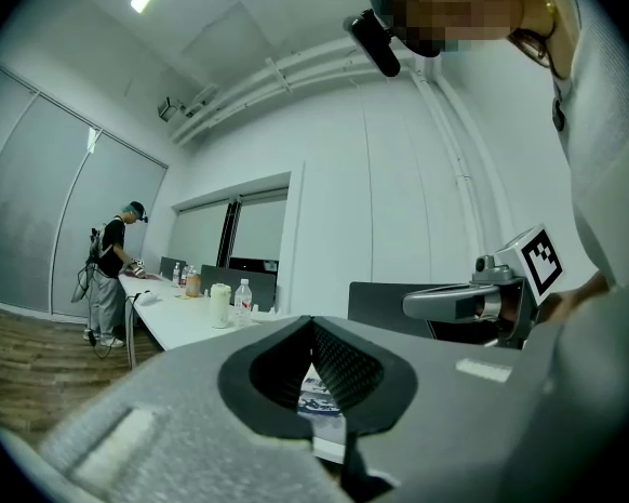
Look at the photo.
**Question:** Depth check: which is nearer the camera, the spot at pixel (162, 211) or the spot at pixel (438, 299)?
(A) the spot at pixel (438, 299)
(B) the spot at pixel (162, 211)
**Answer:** A

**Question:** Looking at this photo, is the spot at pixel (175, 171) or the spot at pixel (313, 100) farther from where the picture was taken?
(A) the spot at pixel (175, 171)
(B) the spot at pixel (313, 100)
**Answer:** A

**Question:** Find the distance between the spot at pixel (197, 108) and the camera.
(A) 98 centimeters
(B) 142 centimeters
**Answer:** B

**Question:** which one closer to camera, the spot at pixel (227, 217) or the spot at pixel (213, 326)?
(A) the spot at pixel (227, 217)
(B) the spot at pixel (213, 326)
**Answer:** B

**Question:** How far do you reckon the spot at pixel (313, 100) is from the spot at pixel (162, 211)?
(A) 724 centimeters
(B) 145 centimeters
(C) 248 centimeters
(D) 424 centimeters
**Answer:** C

